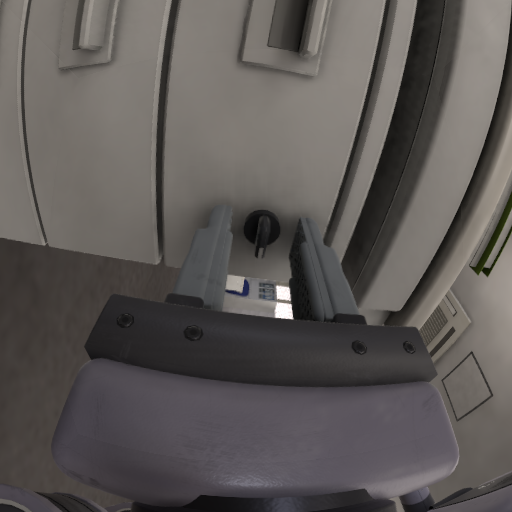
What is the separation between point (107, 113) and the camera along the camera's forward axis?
11.6 centimetres

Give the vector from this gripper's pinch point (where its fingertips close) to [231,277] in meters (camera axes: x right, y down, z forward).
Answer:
(-0.340, 0.309, 3.439)

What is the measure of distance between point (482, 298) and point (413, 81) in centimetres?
240.1

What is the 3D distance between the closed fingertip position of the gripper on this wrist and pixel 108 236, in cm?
10.8

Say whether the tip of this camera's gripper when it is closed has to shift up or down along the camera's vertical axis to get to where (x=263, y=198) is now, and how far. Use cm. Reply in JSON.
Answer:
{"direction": "up", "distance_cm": 1.9}

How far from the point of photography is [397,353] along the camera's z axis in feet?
0.21

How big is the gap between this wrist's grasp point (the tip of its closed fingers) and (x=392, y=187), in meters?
0.10

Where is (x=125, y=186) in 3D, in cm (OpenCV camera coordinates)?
(-8.0, -4.2, 14.3)

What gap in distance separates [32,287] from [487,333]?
272.1cm

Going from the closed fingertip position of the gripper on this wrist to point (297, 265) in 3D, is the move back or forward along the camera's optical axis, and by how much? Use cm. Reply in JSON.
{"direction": "back", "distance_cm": 2.0}

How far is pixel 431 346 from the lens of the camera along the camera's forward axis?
2.13 metres

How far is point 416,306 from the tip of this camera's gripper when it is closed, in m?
0.14

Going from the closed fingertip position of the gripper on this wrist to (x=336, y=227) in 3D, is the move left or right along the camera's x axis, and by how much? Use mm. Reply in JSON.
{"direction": "right", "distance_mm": 47}

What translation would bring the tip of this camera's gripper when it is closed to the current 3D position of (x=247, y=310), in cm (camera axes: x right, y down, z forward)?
(-22.1, 140.9, 648.5)

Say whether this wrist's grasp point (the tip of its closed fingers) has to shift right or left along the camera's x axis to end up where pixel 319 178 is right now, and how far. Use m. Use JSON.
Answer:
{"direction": "right", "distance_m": 0.032}

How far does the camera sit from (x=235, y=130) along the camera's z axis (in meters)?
0.13

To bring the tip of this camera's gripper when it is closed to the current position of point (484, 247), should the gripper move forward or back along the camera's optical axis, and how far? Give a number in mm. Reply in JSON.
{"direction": "forward", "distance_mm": 89}

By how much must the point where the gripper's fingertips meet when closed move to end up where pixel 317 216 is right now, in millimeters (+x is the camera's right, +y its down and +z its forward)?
(33, -10, 2)

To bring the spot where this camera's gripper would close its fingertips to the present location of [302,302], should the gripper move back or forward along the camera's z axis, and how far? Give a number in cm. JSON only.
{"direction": "back", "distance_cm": 3.7}

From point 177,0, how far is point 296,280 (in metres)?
0.17
